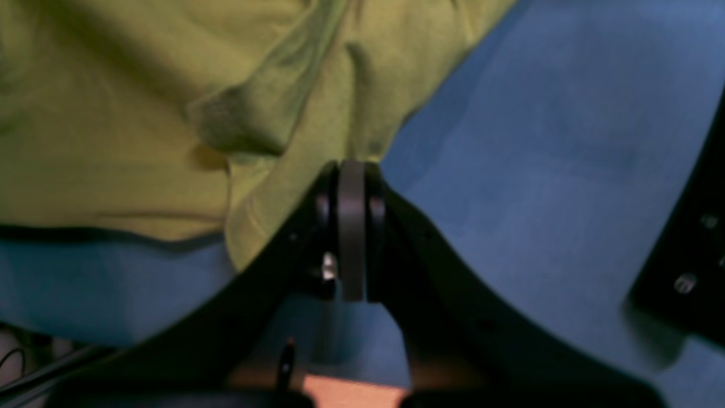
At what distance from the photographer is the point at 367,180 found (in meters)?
0.10

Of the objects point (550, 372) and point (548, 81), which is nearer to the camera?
point (550, 372)

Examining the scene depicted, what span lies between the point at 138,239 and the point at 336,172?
0.435 ft

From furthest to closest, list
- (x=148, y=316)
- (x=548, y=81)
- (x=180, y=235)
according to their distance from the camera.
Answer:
(x=148, y=316)
(x=180, y=235)
(x=548, y=81)

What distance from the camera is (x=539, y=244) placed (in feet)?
0.43

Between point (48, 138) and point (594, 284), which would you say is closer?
point (594, 284)

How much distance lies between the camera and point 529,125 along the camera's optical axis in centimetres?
12.6

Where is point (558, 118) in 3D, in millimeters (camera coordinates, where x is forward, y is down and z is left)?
(124, -33, -74)

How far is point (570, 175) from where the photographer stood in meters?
0.12

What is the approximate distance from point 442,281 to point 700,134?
12.0 centimetres

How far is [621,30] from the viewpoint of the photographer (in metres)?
0.12

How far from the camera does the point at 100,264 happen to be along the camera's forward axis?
179 mm

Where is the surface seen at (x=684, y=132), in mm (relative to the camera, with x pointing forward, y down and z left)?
(115, -25, -114)

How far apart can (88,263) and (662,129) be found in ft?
0.90

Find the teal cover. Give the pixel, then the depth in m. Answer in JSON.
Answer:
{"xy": [542, 136], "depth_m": 0.126}

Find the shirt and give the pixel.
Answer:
[156, 107]

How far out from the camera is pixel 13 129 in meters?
0.15

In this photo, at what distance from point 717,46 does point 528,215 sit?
0.08 meters

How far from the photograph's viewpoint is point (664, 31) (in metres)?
0.11
